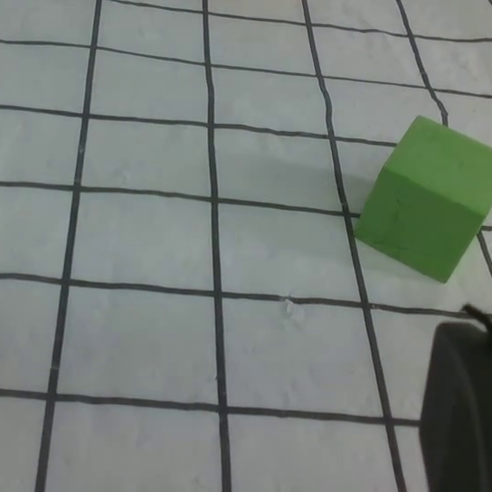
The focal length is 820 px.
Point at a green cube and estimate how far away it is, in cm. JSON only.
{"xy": [432, 197], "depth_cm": 26.1}
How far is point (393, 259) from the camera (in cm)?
28.0
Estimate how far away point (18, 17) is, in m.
0.351
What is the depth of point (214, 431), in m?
0.226
